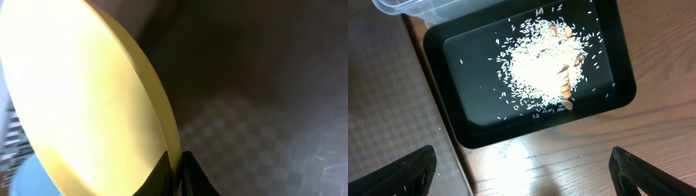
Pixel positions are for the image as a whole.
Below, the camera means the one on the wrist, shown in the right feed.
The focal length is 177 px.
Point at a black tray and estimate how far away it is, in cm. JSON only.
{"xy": [441, 43], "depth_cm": 28.2}
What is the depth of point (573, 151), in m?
0.303
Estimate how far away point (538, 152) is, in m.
0.306
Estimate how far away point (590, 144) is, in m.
0.300
